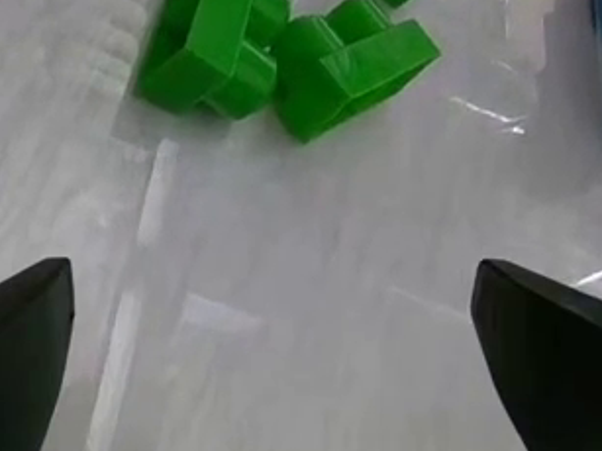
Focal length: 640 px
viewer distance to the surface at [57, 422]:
162 mm
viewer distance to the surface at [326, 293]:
230 mm
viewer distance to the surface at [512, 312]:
101 mm
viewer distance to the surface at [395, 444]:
228 mm
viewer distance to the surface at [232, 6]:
202 mm
